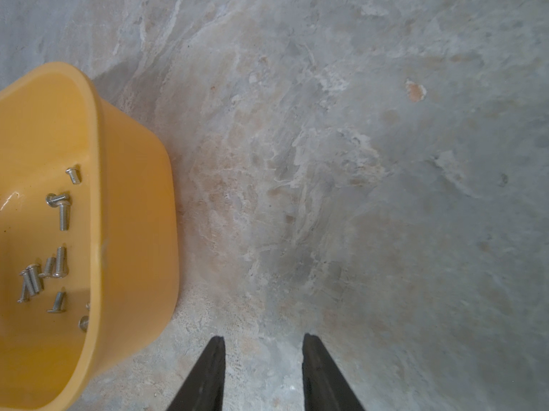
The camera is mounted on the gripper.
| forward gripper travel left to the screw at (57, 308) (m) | 0.083 |
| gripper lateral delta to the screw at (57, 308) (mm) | left 174 |
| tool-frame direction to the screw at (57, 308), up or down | down |
